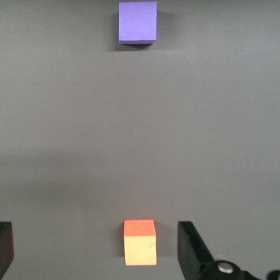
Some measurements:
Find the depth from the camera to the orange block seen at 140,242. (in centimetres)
55.1 cm
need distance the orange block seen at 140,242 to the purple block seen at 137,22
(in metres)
0.404 m
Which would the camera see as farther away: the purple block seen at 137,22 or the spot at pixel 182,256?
the purple block seen at 137,22
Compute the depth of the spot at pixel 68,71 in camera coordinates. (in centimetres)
52.6 cm
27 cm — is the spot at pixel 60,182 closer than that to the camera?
no
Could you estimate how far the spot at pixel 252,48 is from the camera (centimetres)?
53.6 cm
